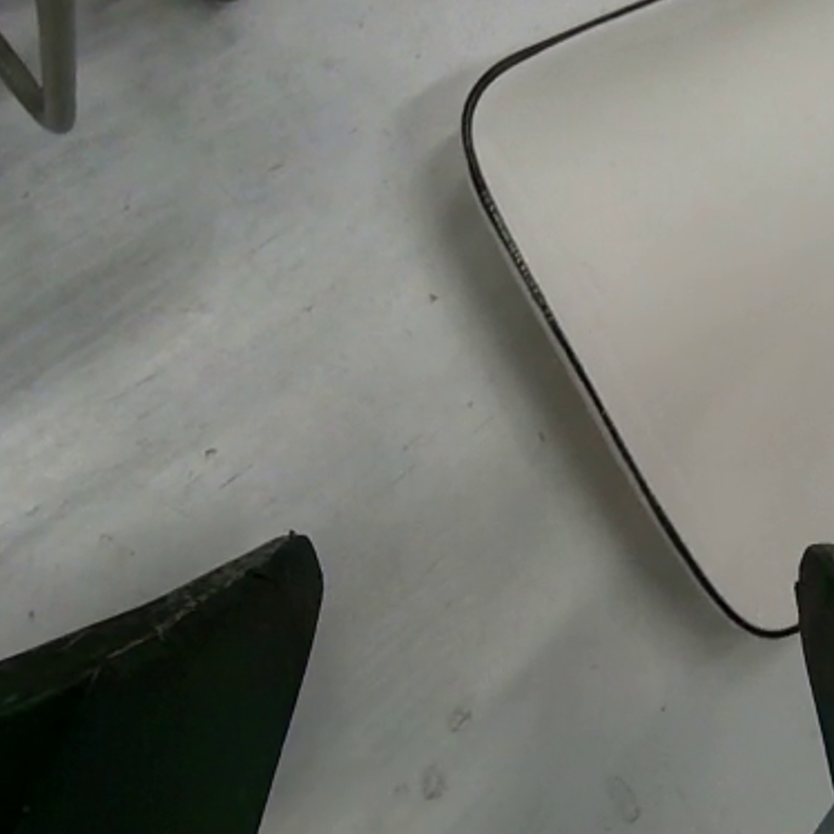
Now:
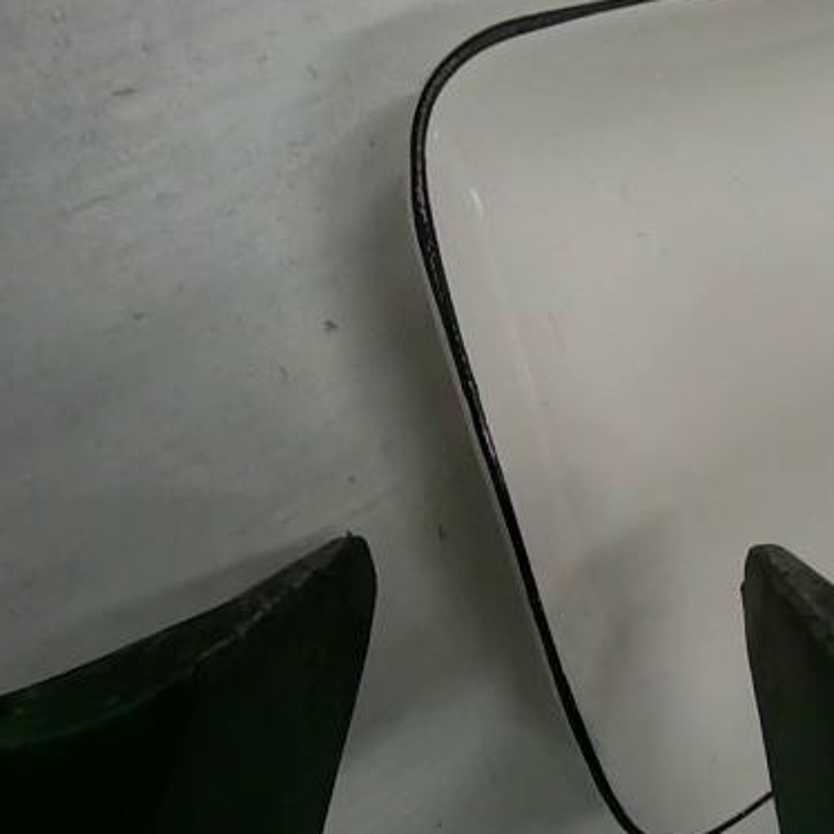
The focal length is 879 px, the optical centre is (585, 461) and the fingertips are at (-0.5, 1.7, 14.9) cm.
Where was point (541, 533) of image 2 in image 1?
[618, 416]
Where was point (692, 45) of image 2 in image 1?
[634, 47]
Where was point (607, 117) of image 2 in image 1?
[589, 112]
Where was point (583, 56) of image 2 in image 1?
[561, 69]
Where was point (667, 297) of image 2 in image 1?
[667, 236]
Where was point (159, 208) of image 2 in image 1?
[308, 236]
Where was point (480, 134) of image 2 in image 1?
[508, 138]
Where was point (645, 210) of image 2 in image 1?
[633, 176]
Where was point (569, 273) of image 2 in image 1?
[592, 230]
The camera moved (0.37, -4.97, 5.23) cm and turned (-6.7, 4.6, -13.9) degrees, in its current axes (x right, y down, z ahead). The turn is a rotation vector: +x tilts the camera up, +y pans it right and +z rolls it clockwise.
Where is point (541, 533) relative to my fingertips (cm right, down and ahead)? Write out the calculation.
Same point in image 1: (618, 416)
Lens distortion: small
Without the rotation = (618, 416) rotated by (6.7, -4.6, 13.9) degrees = (570, 314)
Shift in y = 314 - 533 = -219 px
Pixels from centre = 314 - 461 = -147 px
Depth = (focal length · move down - pixels from centre · move ahead) / shift = (879 · (-4.97) - (-147) · 5.23) / (-219) = (-4368.63 - (-768.81)) / (-219) = -3599.82 / (-219) = 16.4 cm
Right of the camera = (x - centre x) · depth / focal length = (541 - 585) · 16.4 / 879 = -0.8 cm
Down from the camera = (y - centre y) · depth / focal length = (533 - 461) · 16.4 / 879 = 1.3 cm
From the fingertips = (right, down, depth) - fingertips = (-0.8, 1.3, 16.4) - (-0.5, 1.7, 14.9) = (-0.3, -0.4, 1.5) cm
Between the fingers? maybe
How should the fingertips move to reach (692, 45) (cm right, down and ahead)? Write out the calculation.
Same point in image 1: (634, 47)
Lens distortion: small
Without the rotation = (634, 47) rotated by (6.7, -4.6, 13.9) degrees = (681, -65)
Shift in y = -65 - 45 = -110 px
Pixels from centre = -65 - 461 = -526 px
Depth = (focal length · move down - pixels from centre · move ahead) / shift = (879 · (-4.97) - (-526) · 5.23) / (-110) = (-4368.63 - (-2750.98)) / (-110) = -1617.65 / (-110) = 14.7 cm
Right of the camera = (x - centre x) · depth / focal length = (692 - 585) · 14.7 / 879 = 1.8 cm
Down from the camera = (y - centre y) · depth / focal length = (45 - 461) · 14.7 / 879 = -7.0 cm
From the fingertips = (right, down, depth) - fingertips = (1.8, -7.0, 14.7) - (-0.5, 1.7, 14.9) = (2.3, -8.7, -0.2) cm
Between the fingers? no
